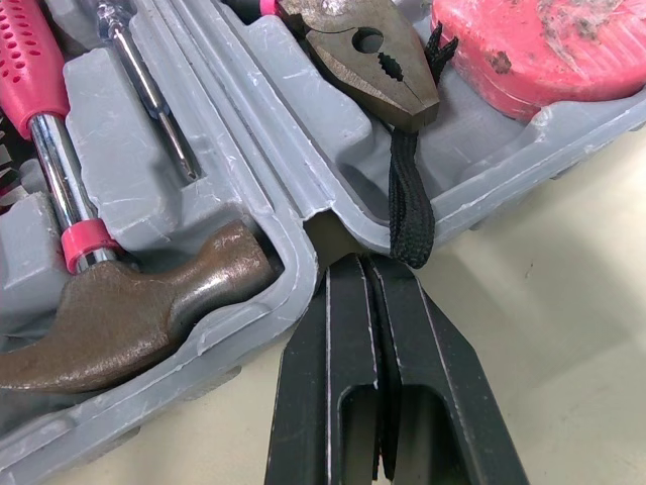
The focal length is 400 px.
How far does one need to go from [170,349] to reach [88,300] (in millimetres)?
22

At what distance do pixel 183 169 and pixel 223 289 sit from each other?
38 mm

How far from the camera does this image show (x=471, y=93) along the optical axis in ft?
0.335

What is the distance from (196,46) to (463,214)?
0.085 m

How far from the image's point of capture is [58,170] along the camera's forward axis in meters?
0.104

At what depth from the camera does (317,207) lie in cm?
8.8

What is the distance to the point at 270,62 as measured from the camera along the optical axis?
0.345 ft

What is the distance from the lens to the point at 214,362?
0.077 m

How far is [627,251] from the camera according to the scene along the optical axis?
0.092 m

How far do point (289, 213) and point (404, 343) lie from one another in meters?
0.039

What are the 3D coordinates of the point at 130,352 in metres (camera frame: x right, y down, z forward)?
(-0.039, 0.023, 0.081)

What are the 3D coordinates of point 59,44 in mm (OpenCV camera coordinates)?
(-86, -64, 130)

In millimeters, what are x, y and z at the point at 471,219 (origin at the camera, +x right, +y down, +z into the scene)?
(32, -4, 84)

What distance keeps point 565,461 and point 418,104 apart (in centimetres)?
8.3

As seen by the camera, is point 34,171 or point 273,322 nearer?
point 273,322

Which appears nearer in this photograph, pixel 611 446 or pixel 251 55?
pixel 611 446

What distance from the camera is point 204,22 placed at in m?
0.113

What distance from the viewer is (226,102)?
0.102 metres

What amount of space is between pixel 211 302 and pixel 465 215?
5.7cm

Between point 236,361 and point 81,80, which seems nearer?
point 236,361

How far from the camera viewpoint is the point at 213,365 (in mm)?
77
